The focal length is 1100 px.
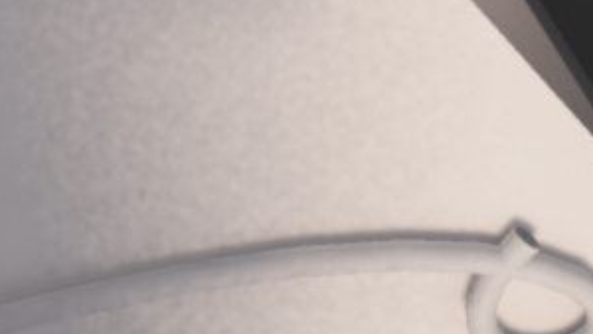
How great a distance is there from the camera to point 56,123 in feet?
0.633

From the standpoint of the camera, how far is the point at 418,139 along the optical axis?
19.6 centimetres

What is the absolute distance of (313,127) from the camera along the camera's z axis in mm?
194

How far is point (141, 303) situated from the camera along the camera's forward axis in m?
0.206

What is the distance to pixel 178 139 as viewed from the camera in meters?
0.195

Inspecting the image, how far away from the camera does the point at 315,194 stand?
0.660 ft

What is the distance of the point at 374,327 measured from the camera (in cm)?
21.7

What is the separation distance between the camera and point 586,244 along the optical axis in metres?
0.207

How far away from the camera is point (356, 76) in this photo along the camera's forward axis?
7.45 inches
